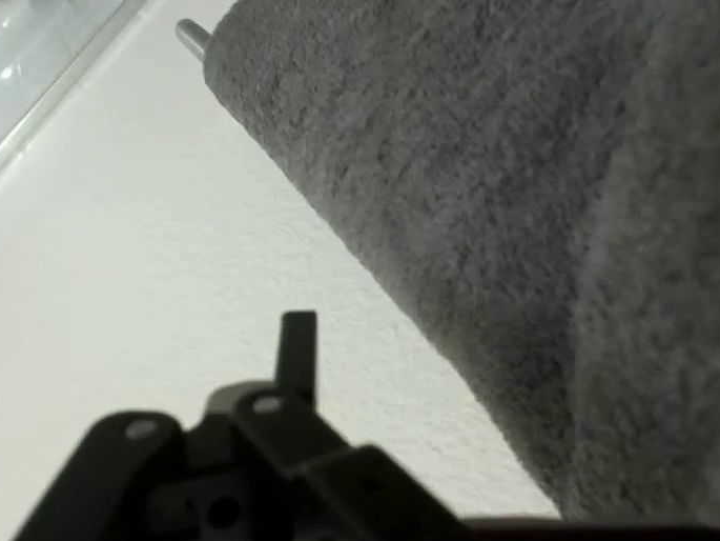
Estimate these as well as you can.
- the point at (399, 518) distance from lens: 88 millimeters
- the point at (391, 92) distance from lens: 268 millimeters
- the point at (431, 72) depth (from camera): 253 millimeters
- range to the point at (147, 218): 591 millimeters
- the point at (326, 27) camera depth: 335 millimeters
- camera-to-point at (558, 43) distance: 207 millimeters
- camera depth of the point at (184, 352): 453 millimeters
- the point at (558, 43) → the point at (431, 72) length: 55 millimeters
